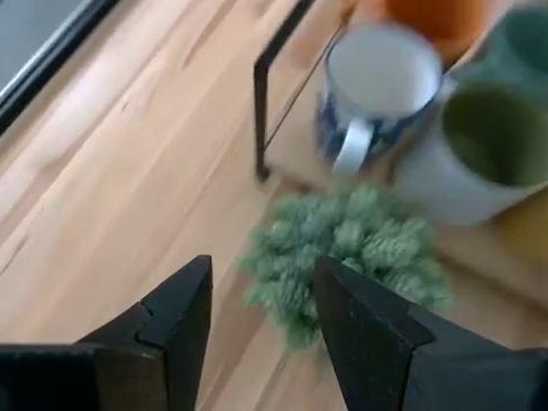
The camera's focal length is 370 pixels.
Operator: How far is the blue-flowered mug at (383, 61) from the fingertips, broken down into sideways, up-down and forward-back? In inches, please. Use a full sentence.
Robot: The arm brings its fingertips to the blue-flowered mug by translating the gripper 4.2 inches right, 2.6 inches up and 8.5 inches forward.
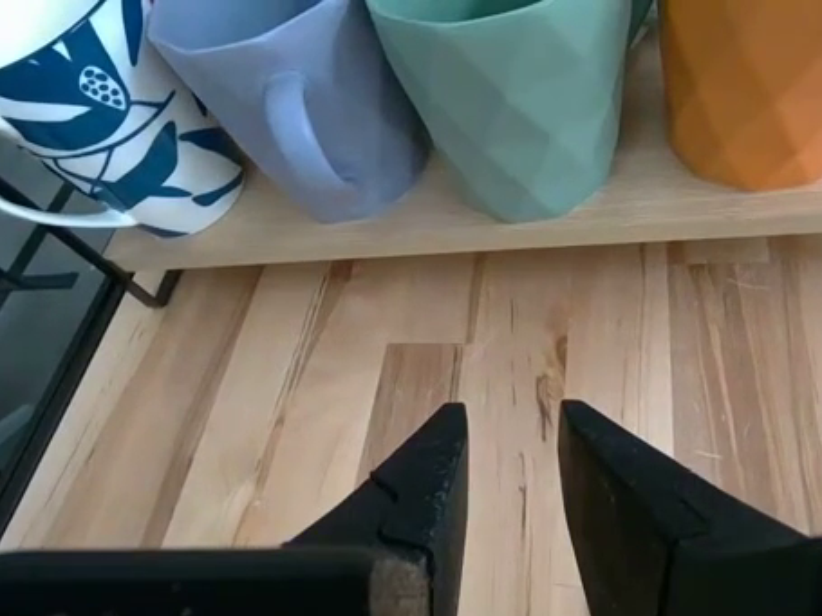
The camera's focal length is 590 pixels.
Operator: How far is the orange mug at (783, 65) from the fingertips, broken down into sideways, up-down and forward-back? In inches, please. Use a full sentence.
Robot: The arm brings its fingertips to the orange mug at (783, 65) by translating the gripper 3.4 inches right, 2.7 inches up and 3.8 inches forward.
